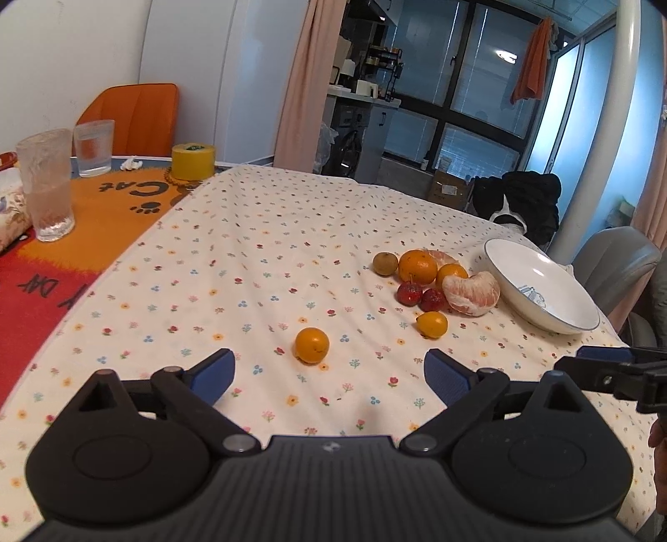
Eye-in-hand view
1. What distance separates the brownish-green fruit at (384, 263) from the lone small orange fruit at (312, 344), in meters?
Estimated: 0.149 m.
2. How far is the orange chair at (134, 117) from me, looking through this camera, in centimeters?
Its depth is about 82.2 cm.
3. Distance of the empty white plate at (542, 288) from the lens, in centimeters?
Somewhere near 39.9 cm.
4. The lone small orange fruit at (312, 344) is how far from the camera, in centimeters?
Depth: 21.4 cm.
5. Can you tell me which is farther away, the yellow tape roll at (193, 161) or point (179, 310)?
The yellow tape roll at (193, 161) is further away.
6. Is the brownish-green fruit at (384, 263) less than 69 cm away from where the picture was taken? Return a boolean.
true
